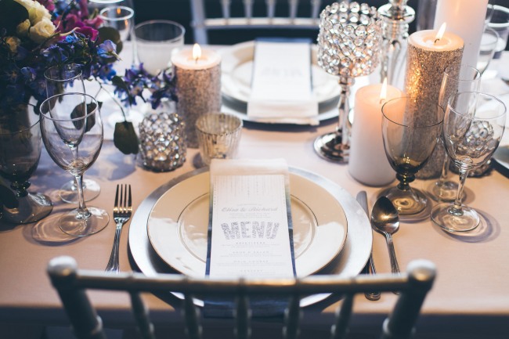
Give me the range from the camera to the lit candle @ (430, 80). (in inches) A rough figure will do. The z-distance from the camera to the lit candle @ (430, 80) is 50 in.
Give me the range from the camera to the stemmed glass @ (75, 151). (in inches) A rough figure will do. The z-distance from the camera to the stemmed glass @ (75, 151) is 49 in.
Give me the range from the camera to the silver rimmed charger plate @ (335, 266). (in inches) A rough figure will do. The z-distance from the camera to the silver rimmed charger plate @ (335, 266) is 46 in.
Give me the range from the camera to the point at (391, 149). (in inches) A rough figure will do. The z-distance from the camera to the point at (391, 149) is 50 in.
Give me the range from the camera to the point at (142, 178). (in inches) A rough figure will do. The z-distance from the camera to the point at (142, 178) is 54 in.
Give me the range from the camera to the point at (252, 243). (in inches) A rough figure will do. The z-distance from the camera to the point at (252, 243) is 47 in.
